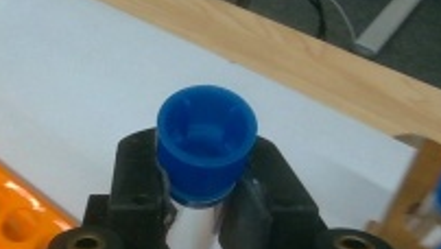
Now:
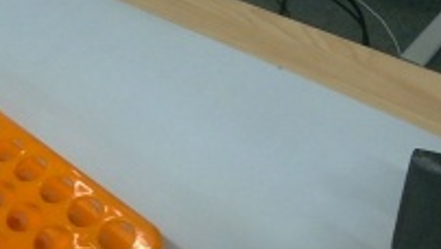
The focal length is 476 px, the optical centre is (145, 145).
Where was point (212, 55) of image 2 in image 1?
[164, 48]
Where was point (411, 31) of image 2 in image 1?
[365, 17]
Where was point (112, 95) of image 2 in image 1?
[57, 90]
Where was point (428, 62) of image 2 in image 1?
[381, 48]
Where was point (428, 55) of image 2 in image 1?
[382, 41]
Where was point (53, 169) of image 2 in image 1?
out of view
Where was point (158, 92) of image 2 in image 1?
[106, 88]
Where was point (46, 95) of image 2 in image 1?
out of view
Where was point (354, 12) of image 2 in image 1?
out of view
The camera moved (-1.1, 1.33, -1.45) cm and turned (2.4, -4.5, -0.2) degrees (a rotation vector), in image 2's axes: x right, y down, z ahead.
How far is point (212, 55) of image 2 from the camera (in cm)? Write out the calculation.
Match in image 1: (164, 48)
Lens distortion: small
Corrected for the turn = (164, 48) rotated by (-2.4, 4.5, 0.2) degrees = (202, 68)
Parallax in y = 68 − 55 = 13 px
Pixels from centre = 68 − 145 = -77 px
Depth = (focal length × move down − pixels from centre × move ahead) ÷ parallax = (476 × 1.33 − (-77) × (-1.45)) ÷ 13 = (633.08 − 111.65) ÷ 13 = 521.43 ÷ 13 = 40.1 cm
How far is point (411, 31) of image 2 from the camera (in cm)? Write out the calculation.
Match in image 1: (365, 17)
Lens distortion: small
Corrected for the turn = (365, 17) rotated by (-2.4, 4.5, 0.2) degrees = (410, 34)
Parallax in y = 34 − 31 = 3 px, too small to triangulate
Estimated depth ≈ 145.0 cm
